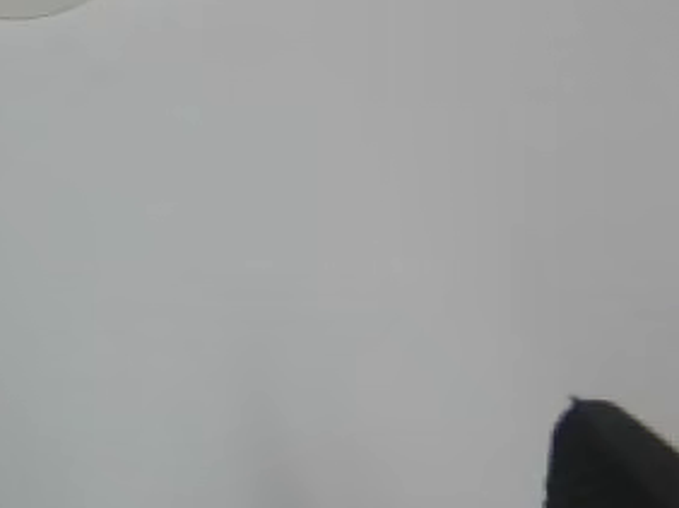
Q1. From the camera, how far is the spot at column 672, row 18 (millimeters)? Format: JSON
A1. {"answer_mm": 334}

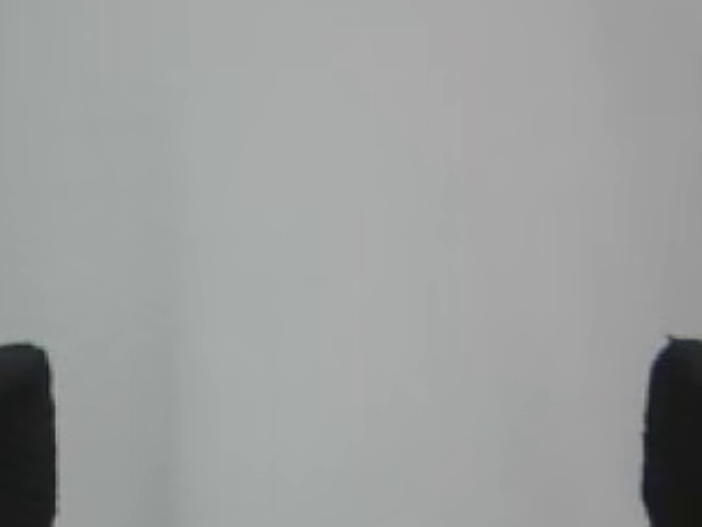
Q2. From the camera, how far is the spot at column 94, row 357 (millimeters)? Format: JSON
A2. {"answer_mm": 376}

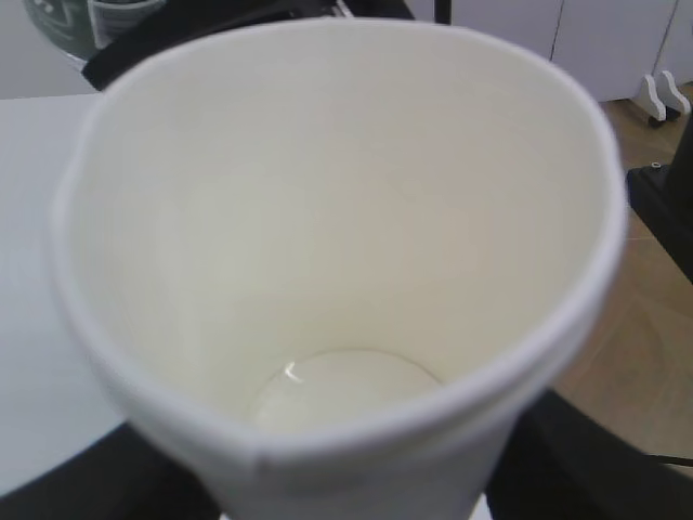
Q3. From the camera, how far is the brown wooden floor seen at column 639, row 325 (millimeters)? Format: JSON
A3. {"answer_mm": 1277}

